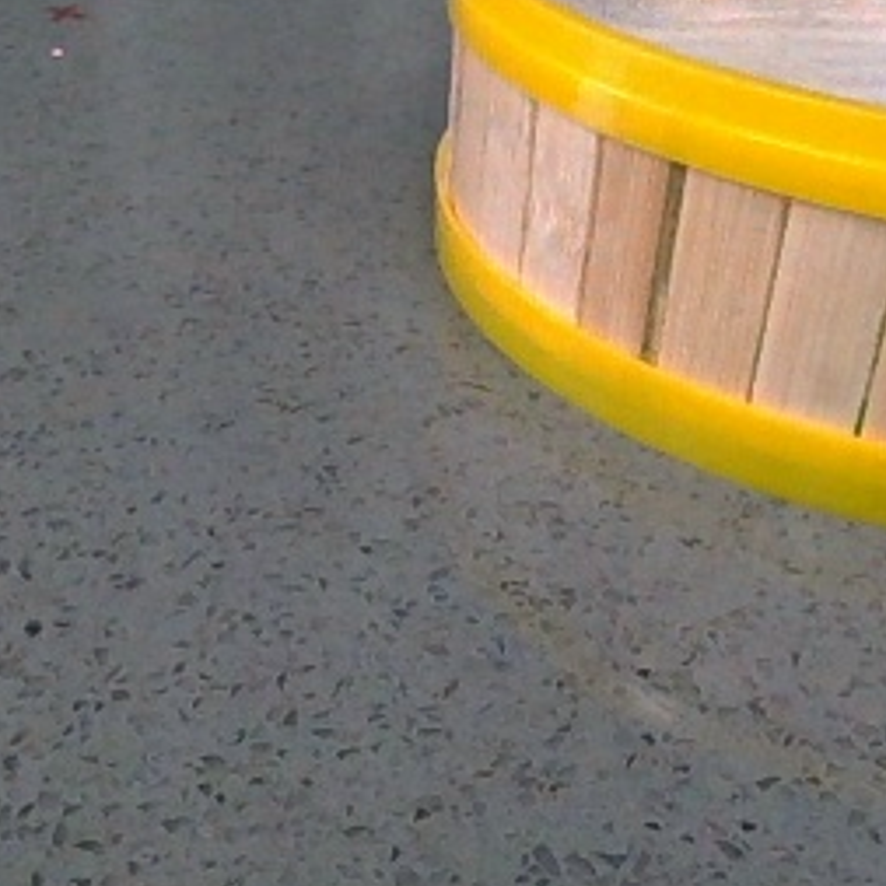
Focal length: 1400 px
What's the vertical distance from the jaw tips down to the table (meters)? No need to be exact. about 0.06 m
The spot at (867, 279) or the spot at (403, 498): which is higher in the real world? the spot at (867, 279)
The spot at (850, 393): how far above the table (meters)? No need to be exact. about 0.02 m
